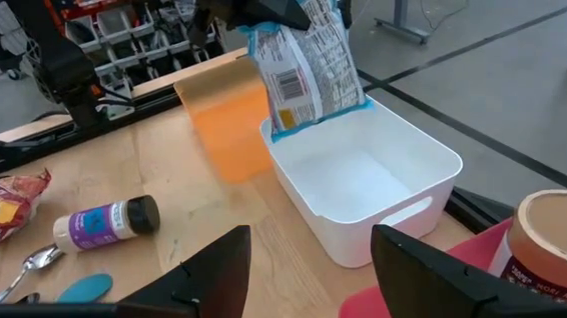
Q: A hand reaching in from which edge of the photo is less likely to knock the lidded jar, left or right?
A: left
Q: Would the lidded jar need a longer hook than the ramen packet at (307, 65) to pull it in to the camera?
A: no
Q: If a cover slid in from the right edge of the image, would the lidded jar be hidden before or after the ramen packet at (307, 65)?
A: before
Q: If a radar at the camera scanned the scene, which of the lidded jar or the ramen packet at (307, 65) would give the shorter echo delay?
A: the lidded jar
